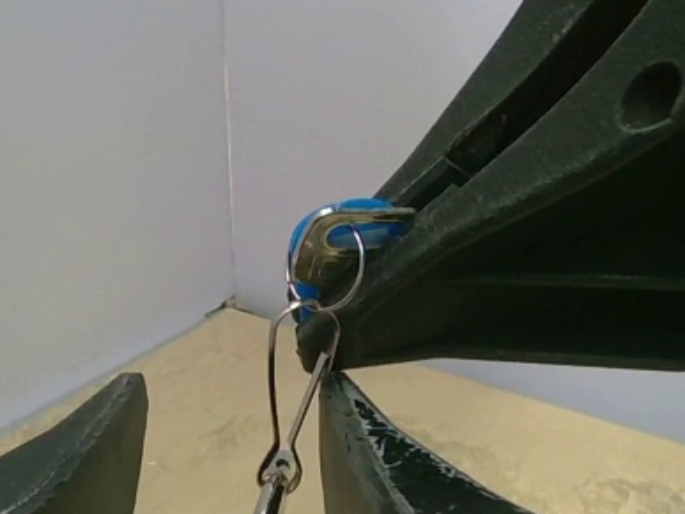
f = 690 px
At what distance from the camera does the spot at <347, 190> appear in mm? Answer: Approx. 794 millimeters.
So how far away from us is the spot at <411, 490> in this picture in mm? Answer: Approx. 85 millimeters.
Estimate the distance from the camera to the spot at <584, 353>. In mm, please. Answer: Approx. 139 millimeters.
What is the direct line distance between the spot at <354, 85> and the spot at <411, 490> in mm? Answer: Approx. 699 millimeters.
Which is farther away in this picture, the spot at <0, 158> or the spot at <354, 85>? Answer: The spot at <354, 85>.
Compute the norm of the vector from the spot at <489, 11> to the spot at <347, 190>. In mm, please. Answer: Approx. 242 millimeters.
Estimate depth: the spot at <218, 419>. In mm, please. Answer: Approx. 649 millimeters.
Work out how far the spot at <489, 11> is from the camera's viewpoint. In mm, please. Answer: Approx. 656 millimeters.
